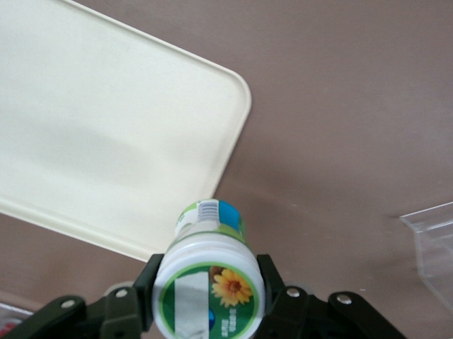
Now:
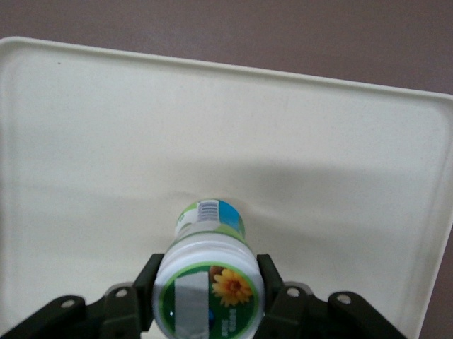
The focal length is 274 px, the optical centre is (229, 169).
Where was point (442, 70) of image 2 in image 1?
[242, 55]
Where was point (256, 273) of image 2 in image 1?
moved
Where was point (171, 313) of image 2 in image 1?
moved
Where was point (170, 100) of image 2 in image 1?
[42, 21]
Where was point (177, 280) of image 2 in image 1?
moved
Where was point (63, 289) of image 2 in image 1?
out of view
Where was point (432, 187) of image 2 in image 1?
[223, 138]
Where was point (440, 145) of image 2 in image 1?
[233, 109]
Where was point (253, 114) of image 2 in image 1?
[103, 50]
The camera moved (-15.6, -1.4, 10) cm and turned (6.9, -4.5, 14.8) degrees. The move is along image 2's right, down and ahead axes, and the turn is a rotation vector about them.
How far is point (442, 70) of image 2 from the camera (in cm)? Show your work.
In image 1: (242, 55)
Lens distortion: small
Corrected for the turn = (242, 55) rotated by (-6.9, 4.5, -14.8) degrees = (238, 89)
Parallax in x = 238 − 442 = -204 px
Pixels from centre = 238 − 229 = 9 px
Depth = (focal length × move right − pixels from centre × move ahead) / parallax = (274 × (-15.6) − 9 × 10) / (-204) = (-4274.4 − 90) / (-204) = -4364.4 / (-204) = 21.4 cm
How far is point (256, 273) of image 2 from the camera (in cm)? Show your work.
In image 1: it moved, so can't triangulate
Estimated depth ≈ 12.4 cm
